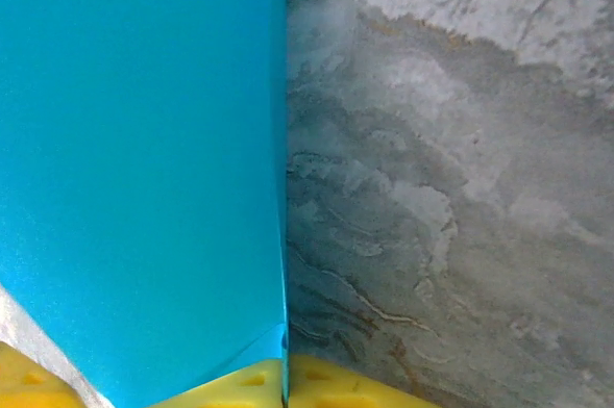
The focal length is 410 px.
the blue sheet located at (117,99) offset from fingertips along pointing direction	3.9 cm
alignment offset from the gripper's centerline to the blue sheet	left by 4.3 cm, up by 5.6 cm
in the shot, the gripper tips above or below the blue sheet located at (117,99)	below
